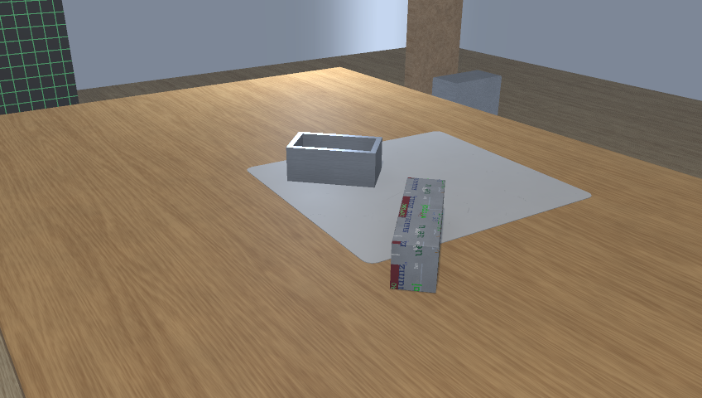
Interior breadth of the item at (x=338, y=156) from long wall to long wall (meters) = 0.064 metres
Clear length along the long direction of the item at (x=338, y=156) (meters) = 0.124 metres
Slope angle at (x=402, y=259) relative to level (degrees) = 90 degrees
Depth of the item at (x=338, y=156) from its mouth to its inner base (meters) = 0.048 metres
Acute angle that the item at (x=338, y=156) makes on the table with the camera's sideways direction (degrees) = 10 degrees
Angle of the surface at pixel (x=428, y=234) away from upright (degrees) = 90 degrees
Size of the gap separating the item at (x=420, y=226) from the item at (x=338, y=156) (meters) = 0.110 metres
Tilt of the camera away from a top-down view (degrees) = 66 degrees
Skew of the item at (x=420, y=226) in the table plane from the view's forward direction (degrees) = 9 degrees
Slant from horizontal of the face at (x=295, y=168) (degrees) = 90 degrees
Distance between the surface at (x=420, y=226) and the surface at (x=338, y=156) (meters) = 0.284 metres
